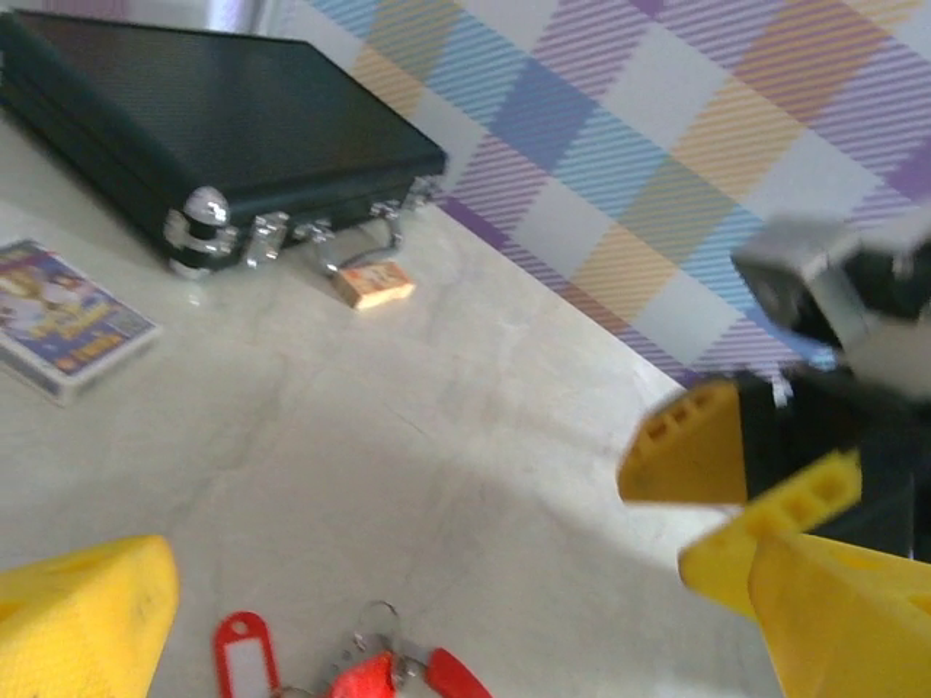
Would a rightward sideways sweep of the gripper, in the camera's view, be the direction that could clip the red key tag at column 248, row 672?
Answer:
no
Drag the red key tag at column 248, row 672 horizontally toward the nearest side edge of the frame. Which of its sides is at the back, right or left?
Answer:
right
